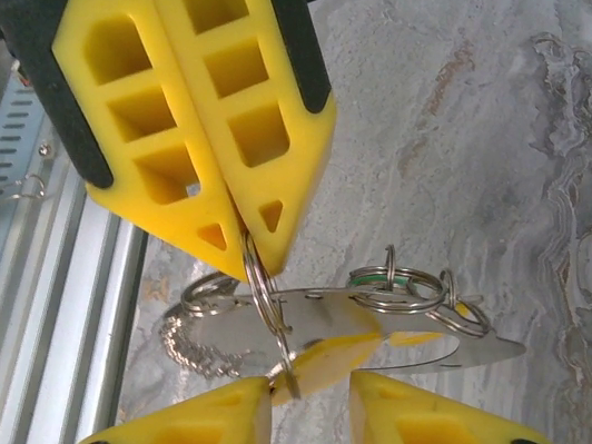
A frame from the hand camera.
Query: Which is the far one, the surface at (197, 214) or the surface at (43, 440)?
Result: the surface at (43, 440)
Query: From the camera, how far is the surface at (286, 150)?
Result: approximately 94 mm
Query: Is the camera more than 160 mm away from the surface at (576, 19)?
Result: yes
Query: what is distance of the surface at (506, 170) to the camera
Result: approximately 280 mm
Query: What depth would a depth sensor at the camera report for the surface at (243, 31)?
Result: approximately 79 mm
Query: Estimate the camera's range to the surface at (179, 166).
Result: approximately 89 mm
